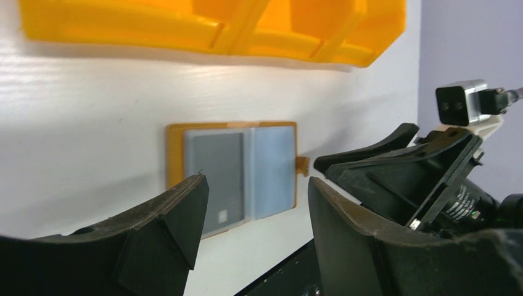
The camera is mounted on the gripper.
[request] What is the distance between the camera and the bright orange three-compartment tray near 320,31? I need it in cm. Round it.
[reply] 27
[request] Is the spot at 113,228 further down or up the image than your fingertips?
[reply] down
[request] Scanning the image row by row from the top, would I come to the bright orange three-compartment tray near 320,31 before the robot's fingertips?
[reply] yes
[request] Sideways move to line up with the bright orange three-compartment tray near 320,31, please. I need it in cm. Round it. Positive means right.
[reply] 6
